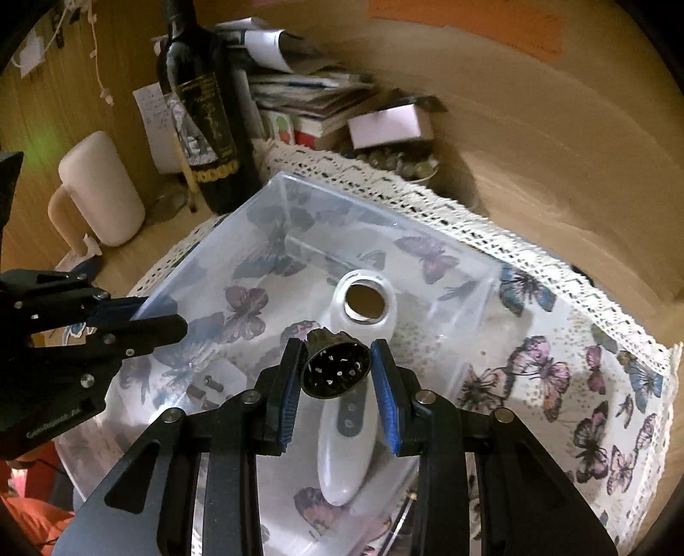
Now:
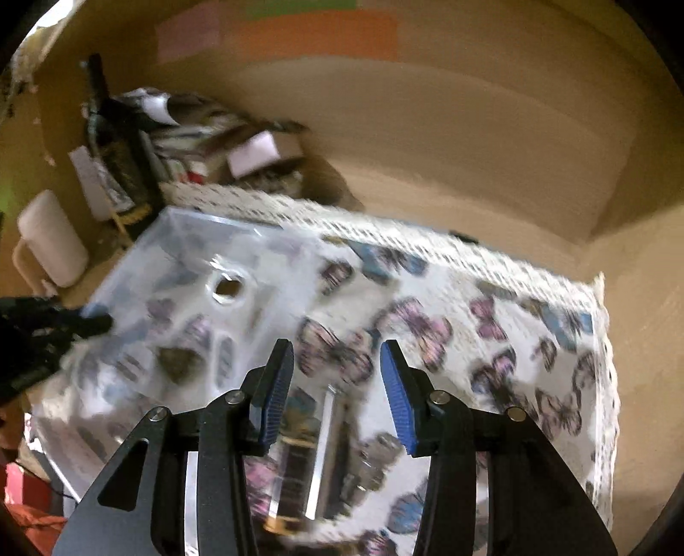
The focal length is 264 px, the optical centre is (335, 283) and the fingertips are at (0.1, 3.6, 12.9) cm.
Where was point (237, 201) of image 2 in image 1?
[359, 178]
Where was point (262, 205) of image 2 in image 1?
[392, 191]
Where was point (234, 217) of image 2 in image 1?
[354, 197]
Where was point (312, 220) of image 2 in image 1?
[450, 222]
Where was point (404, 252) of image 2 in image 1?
[537, 280]
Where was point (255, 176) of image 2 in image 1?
[380, 152]
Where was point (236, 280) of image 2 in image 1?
[376, 290]
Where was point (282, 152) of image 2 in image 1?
[421, 129]
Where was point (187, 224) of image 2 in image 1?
[296, 195]
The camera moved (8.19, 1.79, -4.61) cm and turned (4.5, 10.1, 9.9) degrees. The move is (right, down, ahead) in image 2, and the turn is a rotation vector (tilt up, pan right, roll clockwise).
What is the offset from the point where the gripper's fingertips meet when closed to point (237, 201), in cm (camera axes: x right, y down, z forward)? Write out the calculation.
Same point in image 1: (359, 178)
Lens distortion: too large to triangulate
Depth ≈ 29.3 cm
Right of the camera ≈ -11.9 cm
Down from the camera ≈ -9.9 cm
Offset = (right, down, depth) - fingertips = (-11.9, -9.9, 29.3) - (0.1, 3.6, 12.9) = (-12.0, -13.5, 16.4) cm
Between the fingers? no
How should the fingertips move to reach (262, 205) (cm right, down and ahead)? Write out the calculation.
Same point in image 1: (392, 191)
Lens distortion: too large to triangulate
Depth ≈ 29.1 cm
Right of the camera ≈ -8.5 cm
Down from the camera ≈ -9.0 cm
Offset = (right, down, depth) - fingertips = (-8.5, -9.0, 29.1) - (0.1, 3.6, 12.9) = (-8.6, -12.6, 16.2) cm
Between the fingers? no
